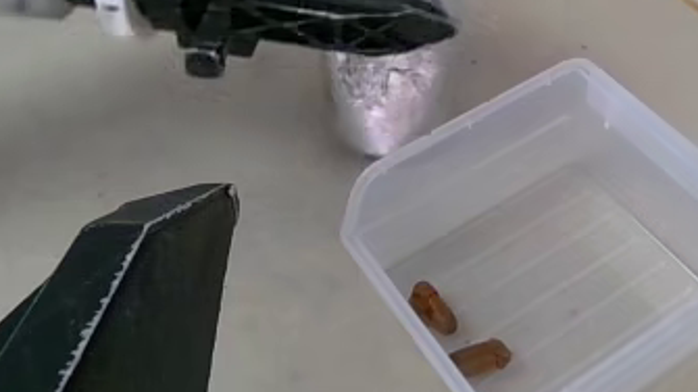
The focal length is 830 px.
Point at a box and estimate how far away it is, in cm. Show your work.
Position in the image: (563, 217)
Edges: (417, 343), (688, 145)
Apparent size = sqrt((688 - 417)^2 + (343 - 145)^2) = 336 px
Real size: about 11.0 cm
Depth = focal length * real size / apparent size = 830 * 11.0 / 336 = 27.2 cm
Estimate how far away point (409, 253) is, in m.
0.289
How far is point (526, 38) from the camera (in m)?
0.360
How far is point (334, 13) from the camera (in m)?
0.266
